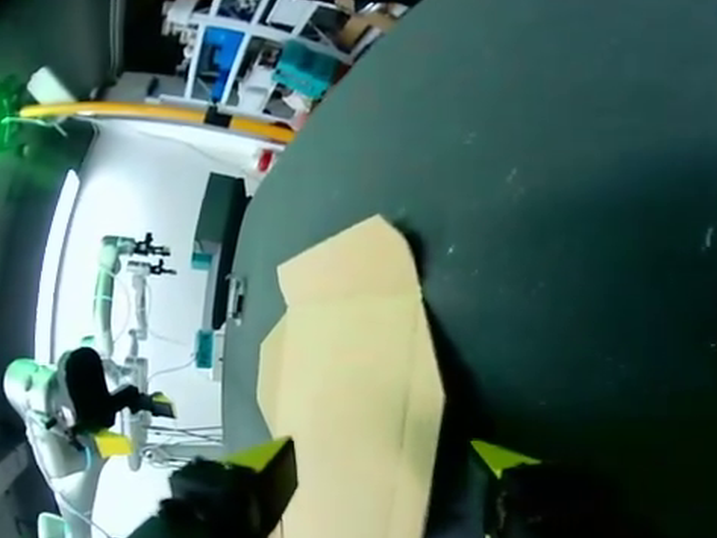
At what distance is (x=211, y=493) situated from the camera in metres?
0.06

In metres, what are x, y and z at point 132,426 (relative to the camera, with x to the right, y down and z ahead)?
(-1.198, 0.747, 1.187)

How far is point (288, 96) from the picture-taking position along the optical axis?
2.85m

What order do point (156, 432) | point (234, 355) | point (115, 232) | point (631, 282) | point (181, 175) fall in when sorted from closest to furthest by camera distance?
point (631, 282) < point (234, 355) < point (156, 432) < point (115, 232) < point (181, 175)

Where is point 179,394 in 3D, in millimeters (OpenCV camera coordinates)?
(-1755, 1135, 2540)

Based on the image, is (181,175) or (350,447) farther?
(181,175)

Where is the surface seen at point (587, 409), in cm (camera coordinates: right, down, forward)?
(6.5, 3.7, 6.6)

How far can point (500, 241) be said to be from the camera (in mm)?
109

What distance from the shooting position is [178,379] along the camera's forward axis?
8.378 ft

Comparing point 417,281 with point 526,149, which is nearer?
point 526,149

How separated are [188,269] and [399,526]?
323.1 cm

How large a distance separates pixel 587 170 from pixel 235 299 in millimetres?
578

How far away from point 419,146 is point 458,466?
0.521 feet

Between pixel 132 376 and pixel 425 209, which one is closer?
pixel 425 209

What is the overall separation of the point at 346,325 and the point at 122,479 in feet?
11.84

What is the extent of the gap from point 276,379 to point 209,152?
11.666ft

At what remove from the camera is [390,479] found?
0.13m

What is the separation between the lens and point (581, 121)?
8.4cm

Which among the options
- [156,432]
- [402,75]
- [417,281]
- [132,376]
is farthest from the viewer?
[156,432]

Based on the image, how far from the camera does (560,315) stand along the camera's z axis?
3.24 inches

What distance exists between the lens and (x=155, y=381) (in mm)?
2455

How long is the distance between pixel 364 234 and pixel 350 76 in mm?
236

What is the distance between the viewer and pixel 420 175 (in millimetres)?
161
